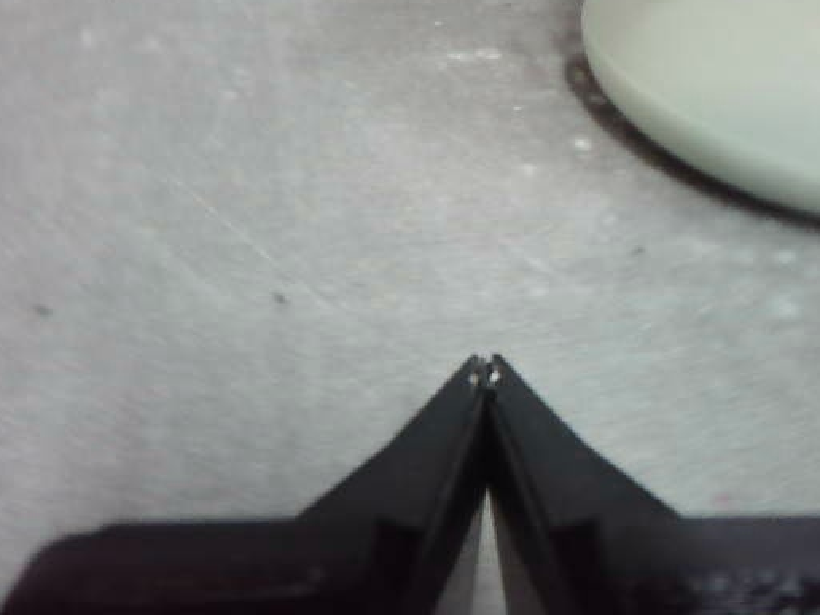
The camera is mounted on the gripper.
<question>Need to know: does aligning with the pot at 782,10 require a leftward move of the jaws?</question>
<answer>No</answer>
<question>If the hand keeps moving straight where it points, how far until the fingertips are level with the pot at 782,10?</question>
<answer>16.8 centimeters</answer>
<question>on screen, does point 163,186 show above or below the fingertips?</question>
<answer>Above</answer>
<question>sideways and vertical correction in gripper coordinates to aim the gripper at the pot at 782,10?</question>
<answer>Right: 11.1 centimeters, then up: 5.5 centimeters</answer>
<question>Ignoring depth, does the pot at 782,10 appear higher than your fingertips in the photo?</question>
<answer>Yes</answer>
